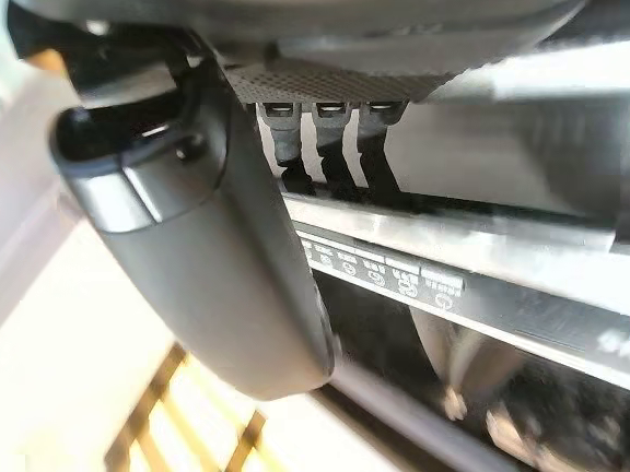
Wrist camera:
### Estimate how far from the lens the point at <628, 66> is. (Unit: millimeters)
100 mm

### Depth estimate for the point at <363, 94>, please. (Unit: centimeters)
7.7 cm

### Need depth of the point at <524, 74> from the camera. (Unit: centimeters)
11.8 cm

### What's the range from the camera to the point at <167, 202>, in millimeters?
53 mm

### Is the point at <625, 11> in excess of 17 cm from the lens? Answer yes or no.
no

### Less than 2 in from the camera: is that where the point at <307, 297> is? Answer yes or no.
no

